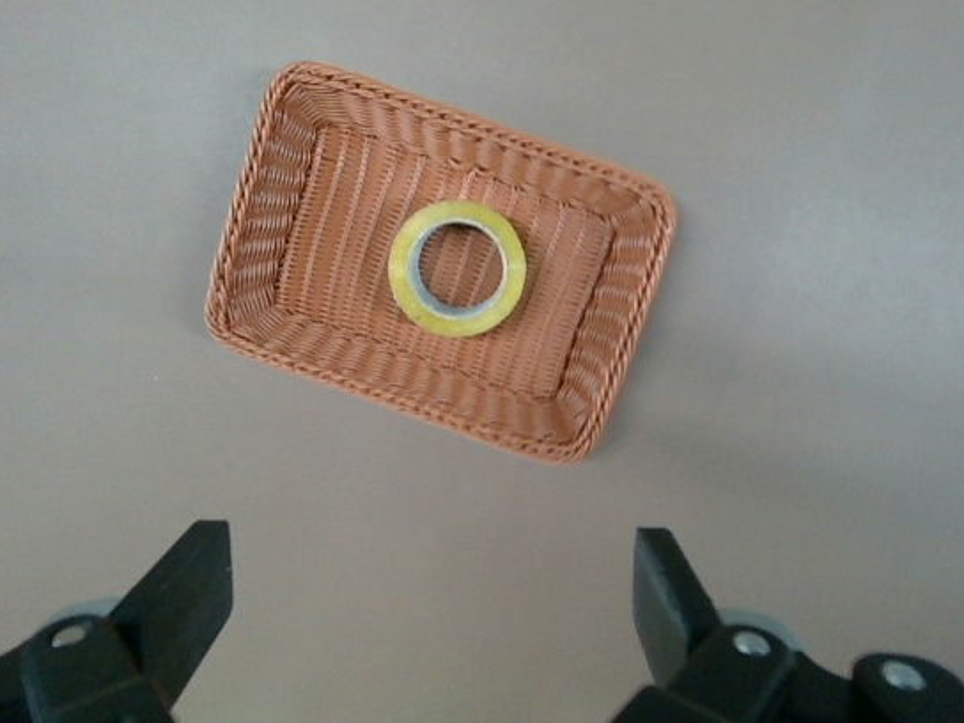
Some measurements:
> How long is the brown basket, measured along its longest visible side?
Approx. 13.5 inches.
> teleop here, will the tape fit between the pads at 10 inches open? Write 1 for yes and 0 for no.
1
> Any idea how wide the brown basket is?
Approx. 9.5 inches.
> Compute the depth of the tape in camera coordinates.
Approx. 22.5 inches.
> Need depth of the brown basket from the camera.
Approx. 23.8 inches.
